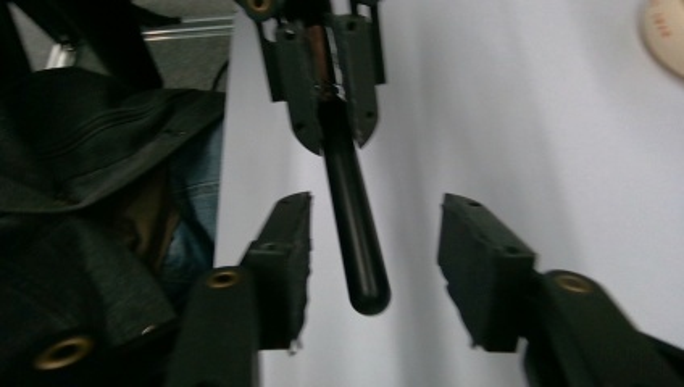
**Question:** Give me the width of the black handle @ (362,253), please.
**Answer:** 1.1 centimeters wide.

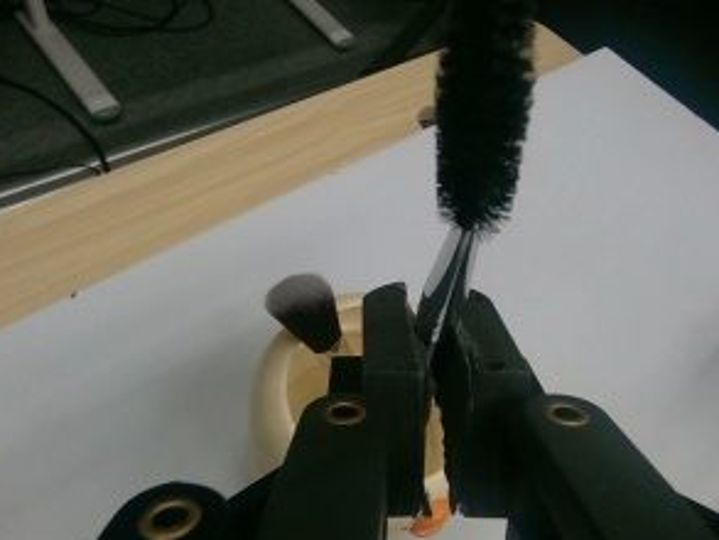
**Question:** Give me the width of the soft makeup brush @ (300,300), please.
**Answer:** 2.2 centimeters wide.

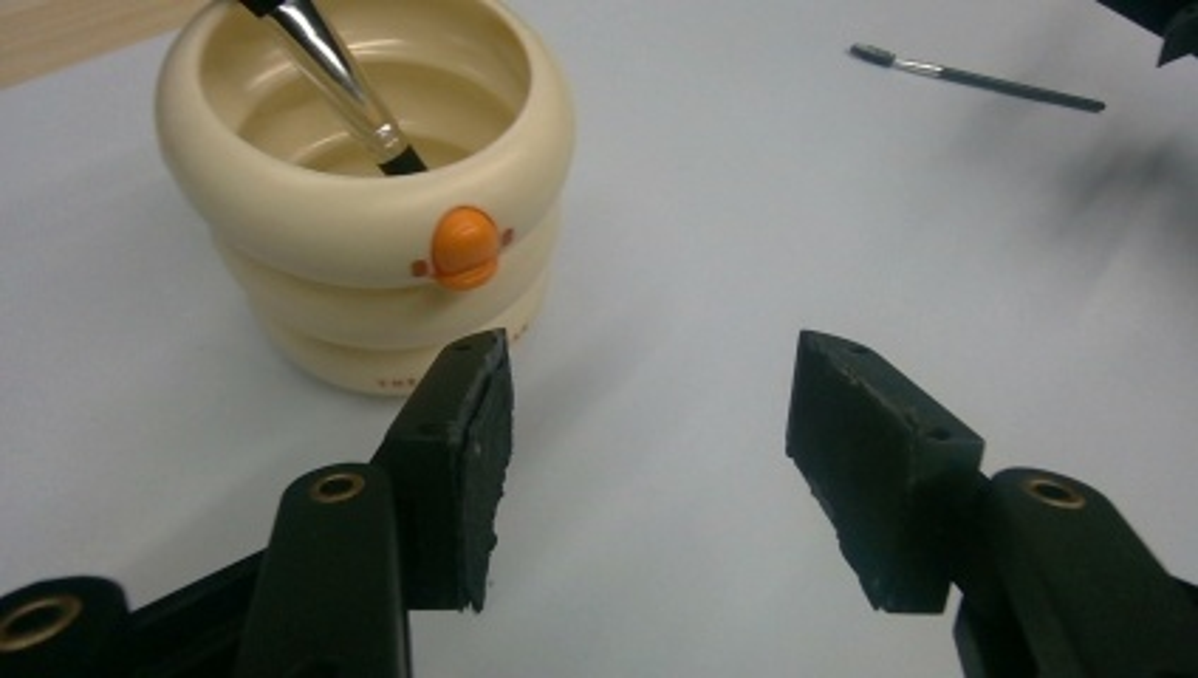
**Question:** Give me the width of the orange button, please.
**Answer:** 1.5 centimeters wide.

